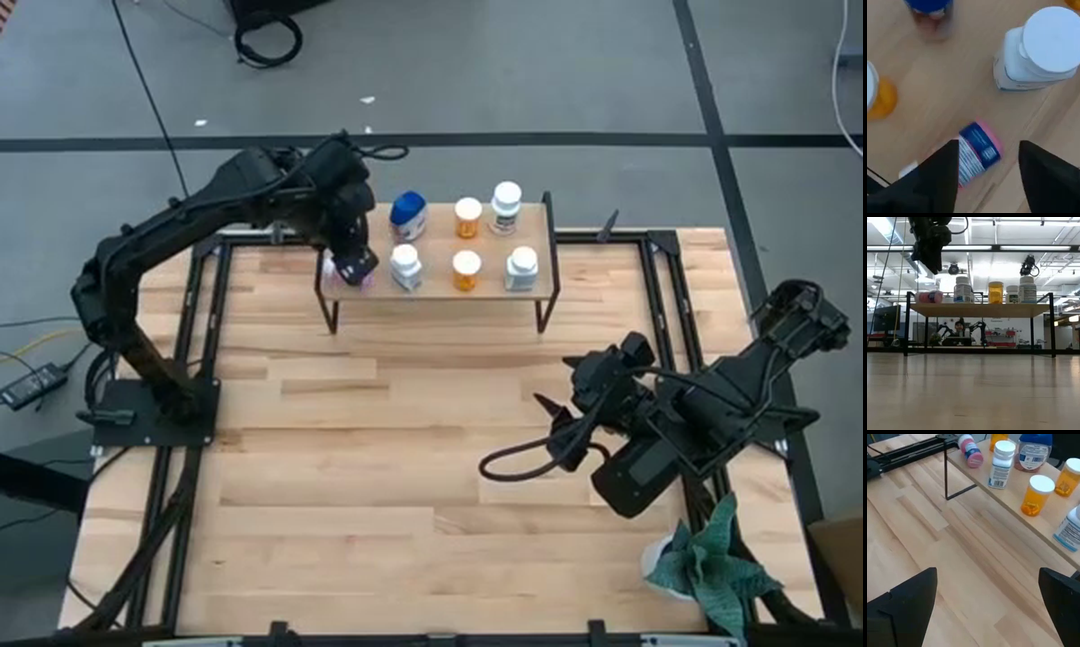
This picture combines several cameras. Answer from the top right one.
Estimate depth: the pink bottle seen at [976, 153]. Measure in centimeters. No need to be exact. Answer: 16 cm.
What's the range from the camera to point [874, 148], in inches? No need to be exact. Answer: 8 in.
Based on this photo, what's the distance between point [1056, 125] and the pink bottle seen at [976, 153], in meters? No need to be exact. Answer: 0.23 m.
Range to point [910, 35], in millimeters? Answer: 212 mm.
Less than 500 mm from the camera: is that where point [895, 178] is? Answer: Yes.
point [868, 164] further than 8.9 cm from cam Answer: Yes.
